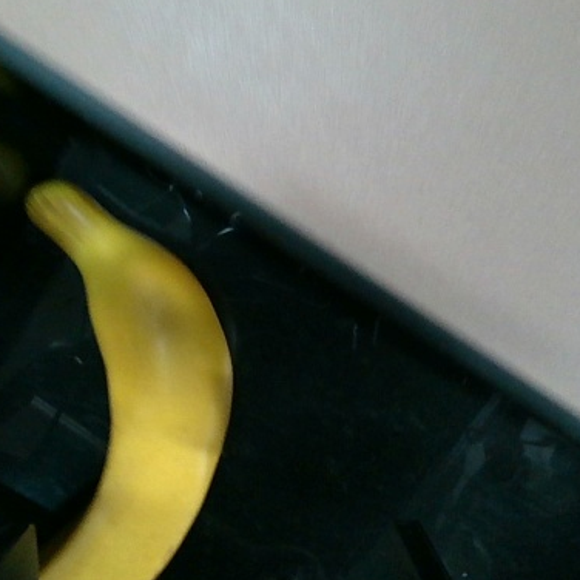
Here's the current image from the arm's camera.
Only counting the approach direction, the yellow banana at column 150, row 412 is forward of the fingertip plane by 2.0 cm.
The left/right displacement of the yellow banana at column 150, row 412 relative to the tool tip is 2.1 cm left.
